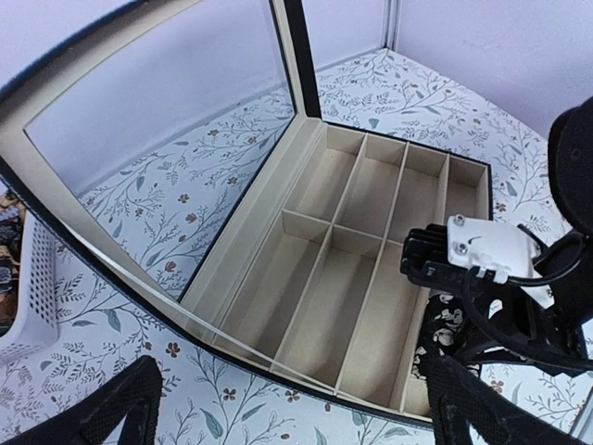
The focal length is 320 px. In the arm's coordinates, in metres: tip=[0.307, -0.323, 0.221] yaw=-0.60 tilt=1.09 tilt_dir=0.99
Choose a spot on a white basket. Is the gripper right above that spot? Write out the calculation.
White basket: at (31, 333)
Spot straight below the gripper: (301, 408)
Error right in the image ~ -0.289 m
Error up in the image ~ 0.033 m
Image right, in the arm's axes = (cos(yaw), sin(yaw)) = (cos(-0.60), sin(-0.60)) = (0.825, -0.565)
Image up, in the arm's axes = (-sin(yaw), cos(yaw)) = (0.565, 0.825)
Move = error right * image right + error up * image up = -0.289 * (0.825, -0.565) + 0.033 * (0.565, 0.825) = (-0.220, 0.191) m
New position = tip + move = (0.307, -0.323) + (-0.220, 0.191) = (0.087, -0.132) m
Length of the move = sqrt((-0.220)**2 + 0.191**2) = 0.291 m
Lined up (within 0.02 m)? 0.291 >= 0.02, so no
